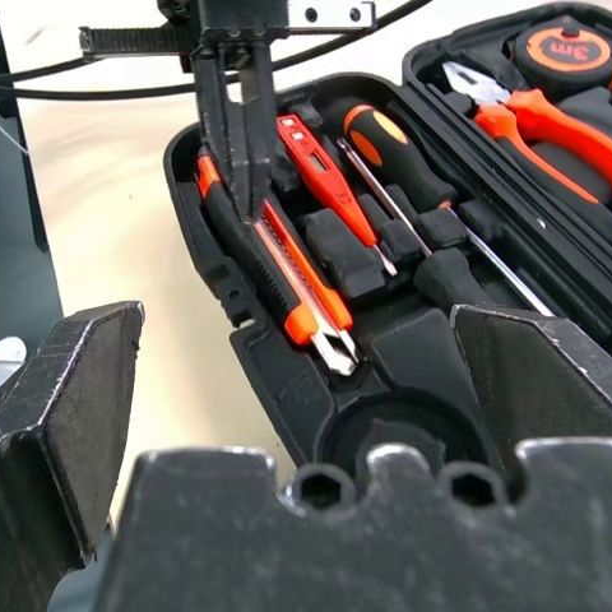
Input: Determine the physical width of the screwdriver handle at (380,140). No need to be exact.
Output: Probably around 1 inch.
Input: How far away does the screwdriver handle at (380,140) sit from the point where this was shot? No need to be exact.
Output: It's about 11 inches away.
